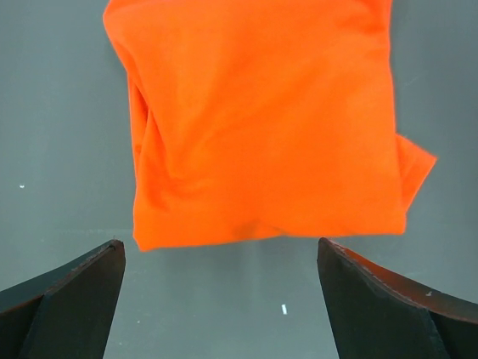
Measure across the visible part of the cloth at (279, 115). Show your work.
True size ≈ 19.9 cm
Opposite edges: (131, 125), (393, 108)
Apparent size = √((393 - 131)² + (125 - 108)²) = 263 px
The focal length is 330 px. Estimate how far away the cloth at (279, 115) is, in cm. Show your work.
Depth = focal length × true size / apparent size = 330 × 19.9 / 263 = 25.0 cm
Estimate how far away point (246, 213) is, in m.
0.23
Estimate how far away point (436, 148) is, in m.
0.26
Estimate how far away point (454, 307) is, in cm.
7.4
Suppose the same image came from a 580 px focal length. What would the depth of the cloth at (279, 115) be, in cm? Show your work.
Depth = focal length × true size / apparent size = 580 × 19.9 / 263 = 43.9 cm
